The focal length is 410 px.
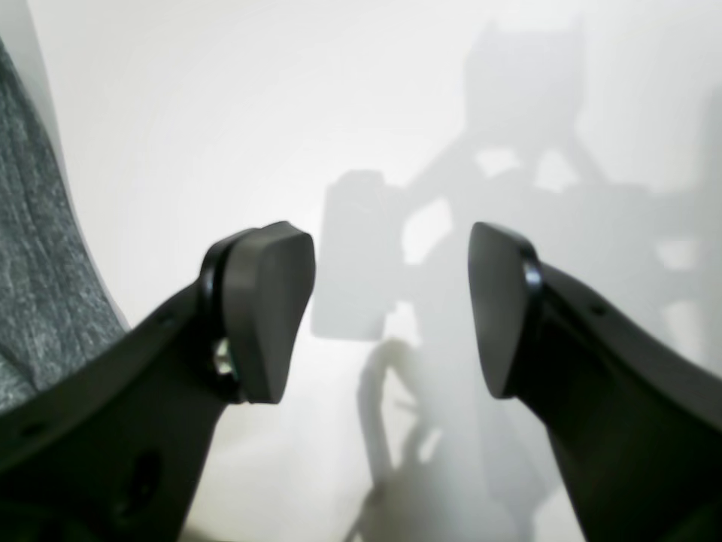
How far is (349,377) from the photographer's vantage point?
0.18 metres

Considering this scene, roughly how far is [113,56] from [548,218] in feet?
0.58

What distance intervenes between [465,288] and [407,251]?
28 millimetres

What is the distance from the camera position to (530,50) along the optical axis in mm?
148

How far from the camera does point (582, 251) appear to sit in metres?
0.16

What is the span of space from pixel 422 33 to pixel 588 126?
71 mm

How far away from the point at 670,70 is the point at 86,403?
0.656 ft

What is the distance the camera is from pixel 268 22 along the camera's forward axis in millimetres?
151

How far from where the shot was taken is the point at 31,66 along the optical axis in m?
0.16

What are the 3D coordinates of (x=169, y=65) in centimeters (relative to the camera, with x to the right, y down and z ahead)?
(-7.1, -7.6, 15.6)

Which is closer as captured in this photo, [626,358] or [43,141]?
[626,358]

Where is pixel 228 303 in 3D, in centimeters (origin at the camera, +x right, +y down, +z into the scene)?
(-2.5, 0.6, 7.8)

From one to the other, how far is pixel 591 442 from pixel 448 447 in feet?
0.40

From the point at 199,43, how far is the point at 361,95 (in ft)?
0.20

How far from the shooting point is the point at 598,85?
0.15 metres

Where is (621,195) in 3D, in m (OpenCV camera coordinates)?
(0.102, -0.030, 0.157)

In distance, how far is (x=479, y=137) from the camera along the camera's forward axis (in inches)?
6.09

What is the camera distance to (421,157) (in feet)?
0.52

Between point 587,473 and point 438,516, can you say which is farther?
point 438,516

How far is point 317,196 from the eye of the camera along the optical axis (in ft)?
0.53
